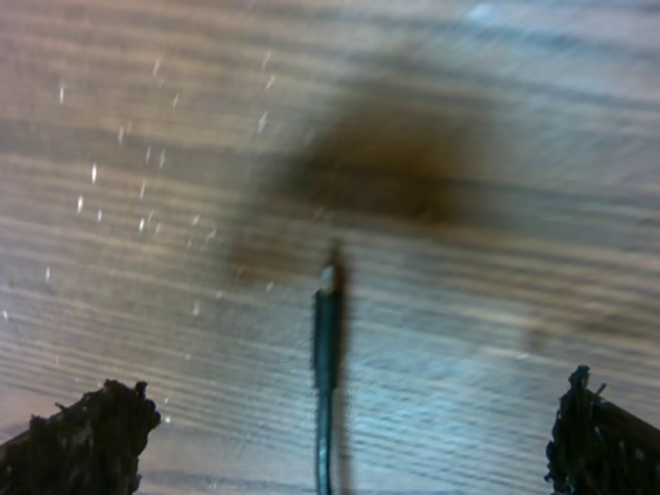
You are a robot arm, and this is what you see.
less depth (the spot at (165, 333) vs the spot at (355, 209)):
spot at (355, 209)
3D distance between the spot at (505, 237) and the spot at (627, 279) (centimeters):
3.1
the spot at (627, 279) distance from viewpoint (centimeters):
10.5
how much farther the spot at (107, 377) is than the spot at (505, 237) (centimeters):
4.0
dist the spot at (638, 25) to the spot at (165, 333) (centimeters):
14.7
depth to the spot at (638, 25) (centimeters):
9.2
